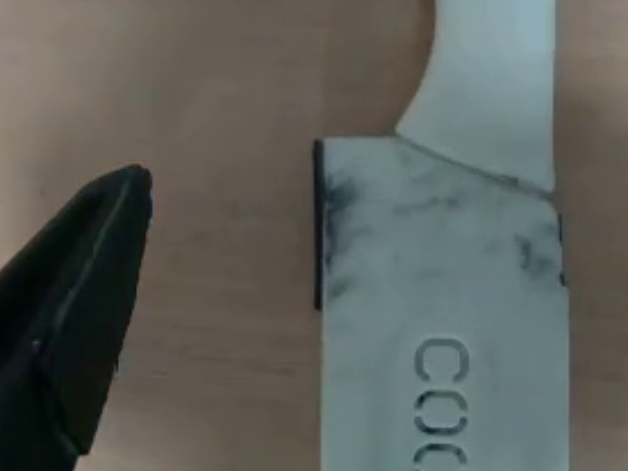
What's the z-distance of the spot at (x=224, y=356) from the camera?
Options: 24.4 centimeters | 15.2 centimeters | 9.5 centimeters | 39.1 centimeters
15.2 centimeters
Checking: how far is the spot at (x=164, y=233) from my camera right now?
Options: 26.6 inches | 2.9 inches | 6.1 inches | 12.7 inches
6.1 inches
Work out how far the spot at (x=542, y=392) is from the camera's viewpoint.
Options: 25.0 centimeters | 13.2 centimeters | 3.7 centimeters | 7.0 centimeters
13.2 centimeters
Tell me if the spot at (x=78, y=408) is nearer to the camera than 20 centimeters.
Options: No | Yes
Yes
